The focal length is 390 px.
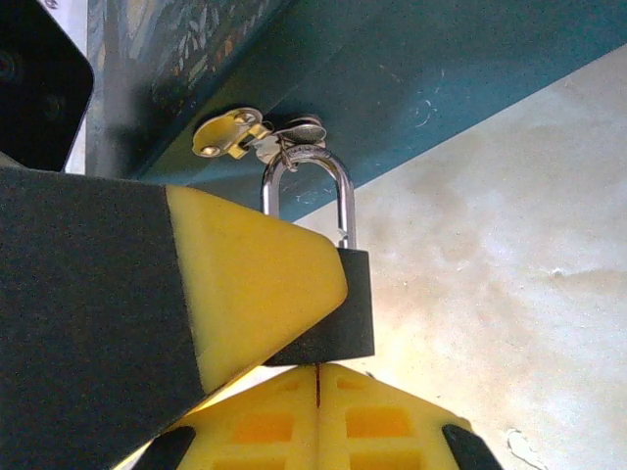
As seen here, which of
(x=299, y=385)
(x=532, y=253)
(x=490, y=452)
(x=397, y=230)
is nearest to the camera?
(x=490, y=452)

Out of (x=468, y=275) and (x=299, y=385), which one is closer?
(x=299, y=385)

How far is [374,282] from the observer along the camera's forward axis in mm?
137

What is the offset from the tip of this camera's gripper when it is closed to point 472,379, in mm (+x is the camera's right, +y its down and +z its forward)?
(44, 4, 15)

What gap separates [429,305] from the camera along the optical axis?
12.0cm

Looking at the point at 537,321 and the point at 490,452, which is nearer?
the point at 490,452

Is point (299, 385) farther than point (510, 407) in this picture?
No

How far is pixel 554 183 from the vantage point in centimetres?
9.8

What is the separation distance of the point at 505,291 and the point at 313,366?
5.7 centimetres

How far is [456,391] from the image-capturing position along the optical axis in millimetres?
111

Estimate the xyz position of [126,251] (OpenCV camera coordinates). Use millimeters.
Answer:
(-25, 2, 51)

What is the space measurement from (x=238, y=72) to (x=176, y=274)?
43 mm

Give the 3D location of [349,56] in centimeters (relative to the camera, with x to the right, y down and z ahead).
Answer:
(0.7, -3.9, 8.1)

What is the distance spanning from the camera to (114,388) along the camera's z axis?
0.153 ft

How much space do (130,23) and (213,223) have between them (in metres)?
0.102

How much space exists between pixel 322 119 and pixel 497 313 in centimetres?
7.1

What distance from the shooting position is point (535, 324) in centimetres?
9.8

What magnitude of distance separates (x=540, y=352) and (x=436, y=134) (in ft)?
0.220

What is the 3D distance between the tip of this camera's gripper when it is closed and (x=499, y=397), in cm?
5.1

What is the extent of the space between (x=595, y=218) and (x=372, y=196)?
0.068 metres

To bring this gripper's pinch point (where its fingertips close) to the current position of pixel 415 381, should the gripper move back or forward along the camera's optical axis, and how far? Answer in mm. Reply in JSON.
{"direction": "forward", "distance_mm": 28}

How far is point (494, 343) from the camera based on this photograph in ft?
0.344

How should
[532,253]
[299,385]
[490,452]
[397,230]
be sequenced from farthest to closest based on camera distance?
1. [397,230]
2. [532,253]
3. [299,385]
4. [490,452]

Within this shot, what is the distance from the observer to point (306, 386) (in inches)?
3.08

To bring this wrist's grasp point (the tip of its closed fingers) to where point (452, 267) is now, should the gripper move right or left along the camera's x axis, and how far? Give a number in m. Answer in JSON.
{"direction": "right", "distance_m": 0.041}

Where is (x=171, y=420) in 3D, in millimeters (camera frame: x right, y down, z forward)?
(-19, 24, 51)

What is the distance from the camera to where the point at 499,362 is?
103 mm
